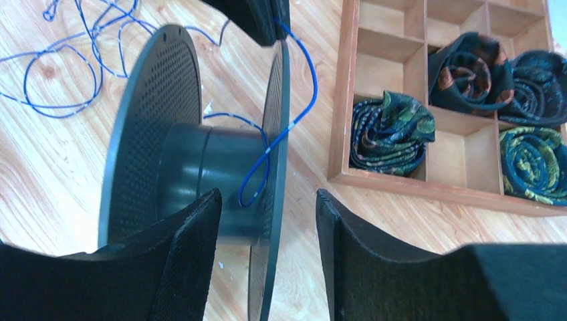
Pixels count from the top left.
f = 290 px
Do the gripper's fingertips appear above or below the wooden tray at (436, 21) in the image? Below.
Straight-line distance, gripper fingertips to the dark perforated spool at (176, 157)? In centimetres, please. 6.2
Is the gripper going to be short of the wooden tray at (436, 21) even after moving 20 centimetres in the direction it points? Yes.
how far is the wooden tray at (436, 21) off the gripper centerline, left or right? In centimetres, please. 22.3 right
